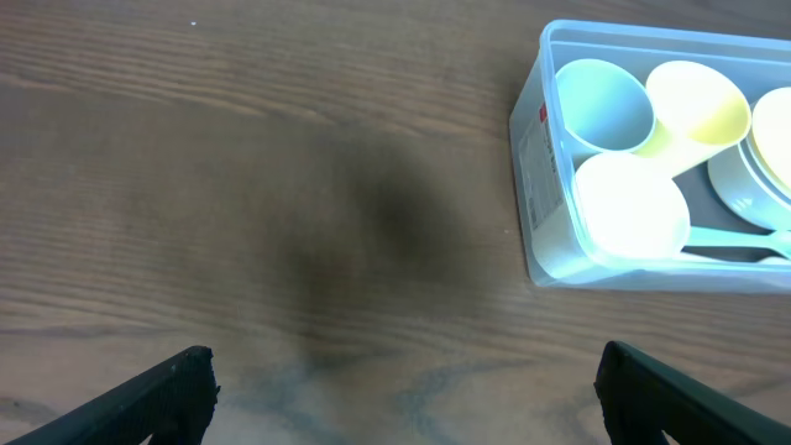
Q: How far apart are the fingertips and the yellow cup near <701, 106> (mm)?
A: 331 mm.
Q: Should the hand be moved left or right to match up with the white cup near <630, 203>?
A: Right.
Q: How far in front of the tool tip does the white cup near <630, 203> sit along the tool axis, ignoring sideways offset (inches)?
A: 6.0 in.
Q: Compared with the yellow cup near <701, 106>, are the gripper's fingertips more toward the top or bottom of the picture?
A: Bottom.
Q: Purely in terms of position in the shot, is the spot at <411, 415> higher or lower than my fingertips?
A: Lower.
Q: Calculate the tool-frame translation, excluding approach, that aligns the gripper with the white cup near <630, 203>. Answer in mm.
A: Right by 142 mm, down by 24 mm.
